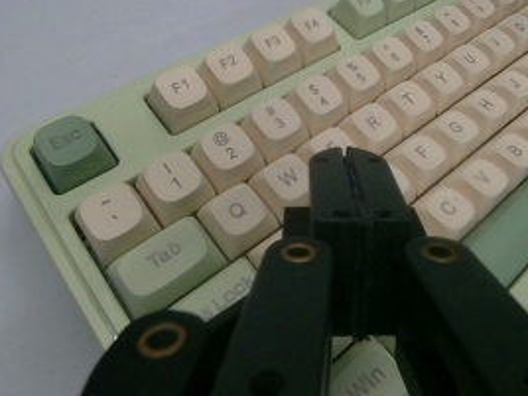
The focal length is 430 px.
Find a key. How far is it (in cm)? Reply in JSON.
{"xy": [115, 221], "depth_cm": 11.5}
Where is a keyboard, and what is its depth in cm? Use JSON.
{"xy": [436, 69], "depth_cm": 16.6}
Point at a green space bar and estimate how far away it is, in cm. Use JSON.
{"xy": [509, 237], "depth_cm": 13.1}
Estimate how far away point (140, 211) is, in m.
0.117
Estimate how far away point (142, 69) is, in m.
0.196
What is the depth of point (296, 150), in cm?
14.3
